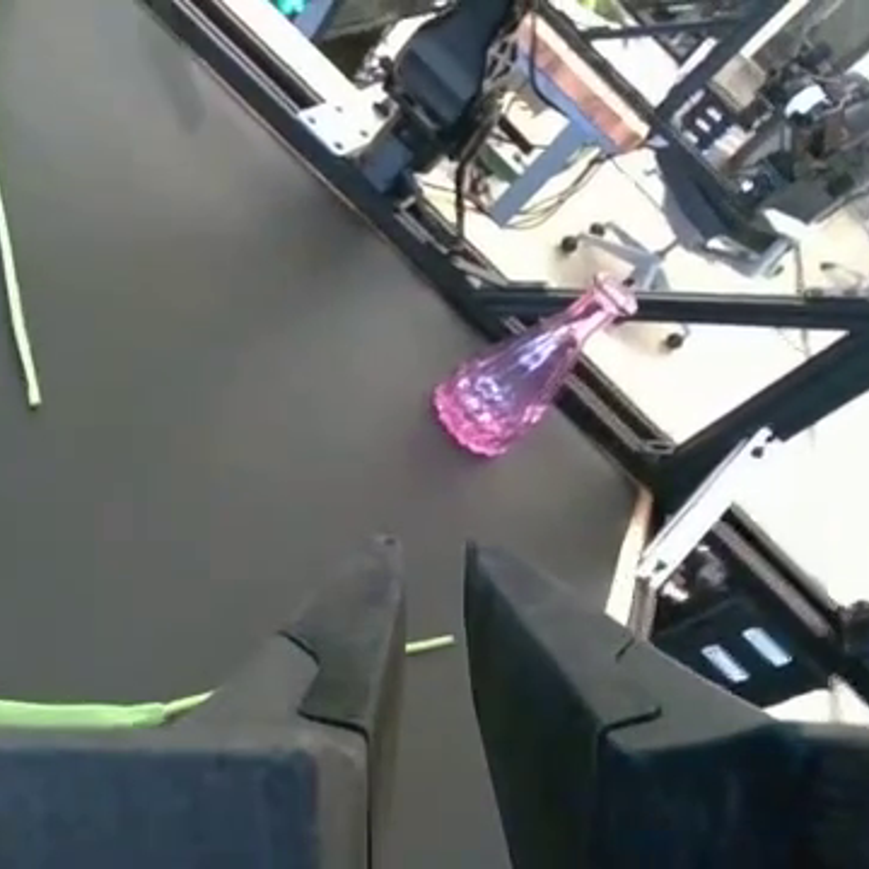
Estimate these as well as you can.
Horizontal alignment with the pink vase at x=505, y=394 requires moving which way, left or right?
Aligning the TCP with the pink vase at x=505, y=394 requires a shift to the right.
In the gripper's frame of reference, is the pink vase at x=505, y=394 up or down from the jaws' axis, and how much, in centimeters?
The TCP, moving up or down in the gripper's frame to center on the pink vase at x=505, y=394, needs to go 9.5 cm down.
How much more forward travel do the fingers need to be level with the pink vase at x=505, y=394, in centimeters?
The axial distance from the jaws to the pink vase at x=505, y=394 is 41.0 cm.
